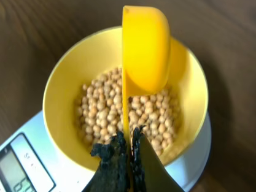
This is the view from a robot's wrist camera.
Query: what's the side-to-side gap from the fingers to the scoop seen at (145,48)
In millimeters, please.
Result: 12 mm right
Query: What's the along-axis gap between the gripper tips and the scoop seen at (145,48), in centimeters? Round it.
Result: 4 cm
